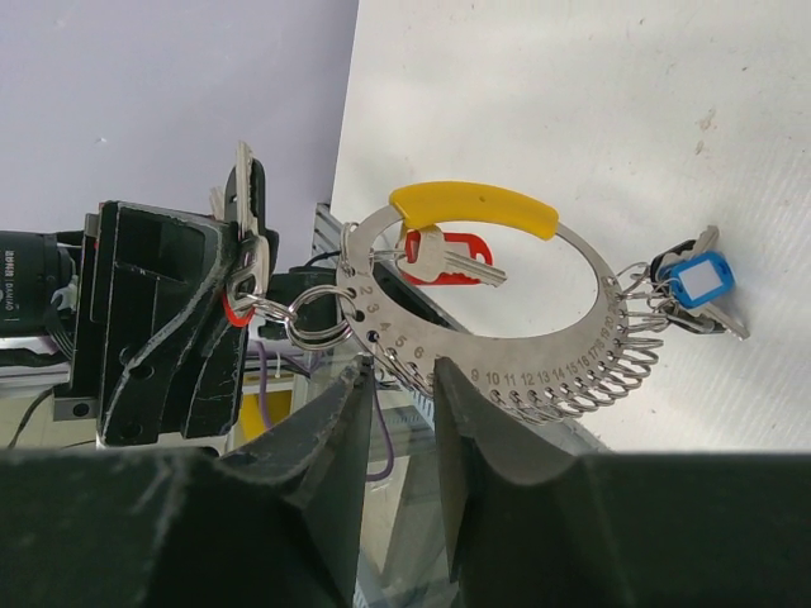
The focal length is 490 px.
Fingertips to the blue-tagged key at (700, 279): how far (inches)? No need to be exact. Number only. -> 7
